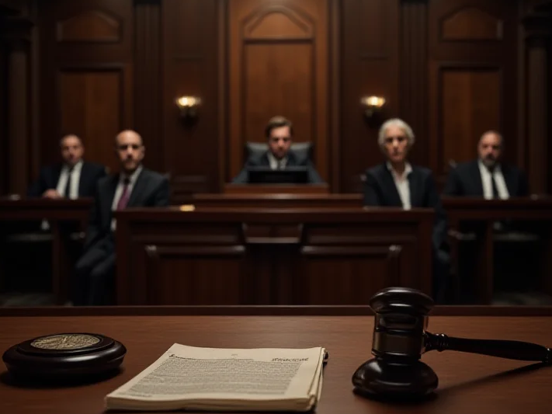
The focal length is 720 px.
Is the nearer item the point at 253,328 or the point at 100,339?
the point at 100,339

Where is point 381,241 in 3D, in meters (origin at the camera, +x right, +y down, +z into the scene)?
(0.57, 0.19, 3.85)

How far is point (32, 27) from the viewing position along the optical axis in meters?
8.28

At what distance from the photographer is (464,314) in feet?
5.42

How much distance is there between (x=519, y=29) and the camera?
8.27m

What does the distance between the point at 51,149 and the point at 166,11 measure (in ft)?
6.84

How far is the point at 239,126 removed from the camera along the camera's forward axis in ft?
27.6

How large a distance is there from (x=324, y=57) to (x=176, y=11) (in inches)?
69.5

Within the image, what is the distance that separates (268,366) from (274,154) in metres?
5.71

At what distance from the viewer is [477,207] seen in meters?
4.98

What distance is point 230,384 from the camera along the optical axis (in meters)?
1.00

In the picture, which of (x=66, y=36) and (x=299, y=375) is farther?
(x=66, y=36)

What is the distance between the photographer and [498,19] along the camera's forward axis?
8.30 meters

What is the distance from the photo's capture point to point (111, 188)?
498 centimetres

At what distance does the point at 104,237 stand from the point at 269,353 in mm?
3849

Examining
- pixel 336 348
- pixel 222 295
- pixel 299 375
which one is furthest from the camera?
pixel 222 295

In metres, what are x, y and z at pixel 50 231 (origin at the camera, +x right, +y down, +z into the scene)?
(-1.81, 0.19, 5.76)

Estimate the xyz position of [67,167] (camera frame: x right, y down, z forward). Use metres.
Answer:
(-2.03, -0.39, 7.04)

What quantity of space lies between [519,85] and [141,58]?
4.36 metres

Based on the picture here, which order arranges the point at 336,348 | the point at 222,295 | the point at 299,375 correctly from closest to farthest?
the point at 299,375
the point at 336,348
the point at 222,295

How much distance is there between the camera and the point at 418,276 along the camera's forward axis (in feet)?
12.5

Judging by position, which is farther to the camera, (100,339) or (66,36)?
(66,36)

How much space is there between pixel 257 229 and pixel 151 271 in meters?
0.62
